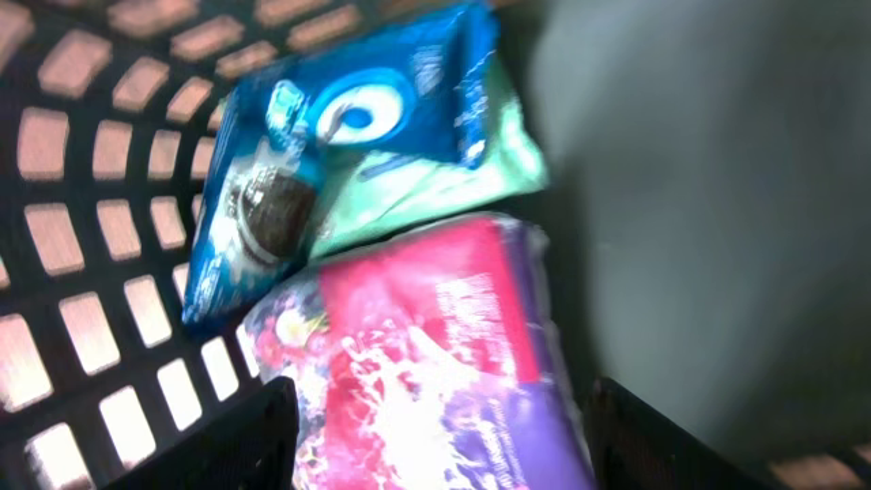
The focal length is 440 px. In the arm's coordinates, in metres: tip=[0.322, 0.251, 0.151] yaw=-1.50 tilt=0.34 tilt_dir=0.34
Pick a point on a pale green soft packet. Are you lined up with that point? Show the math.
Pale green soft packet: at (428, 189)
Spot straight below the gripper: (454, 309)
Offset right in the picture ≈ -0.014 m
Offset up in the picture ≈ 0.045 m
Picture right, in the arm's axes = (cos(yaw), sin(yaw)) = (cos(-1.50), sin(-1.50)) = (0.071, -0.997)
Picture up, in the arm's axes = (-sin(yaw), cos(yaw)) = (0.997, 0.071)
Move = offset right × picture right + offset up × picture up = -0.014 × (0.071, -0.997) + 0.045 × (0.997, 0.071) = (0.044, 0.017) m
New position = tip + move = (0.322, 0.251) + (0.044, 0.017) = (0.366, 0.268) m
Distance to move = √(0.044² + 0.017²) = 0.047 m
Lined up (within 0.02 m)? 0.047 ≥ 0.02, so no
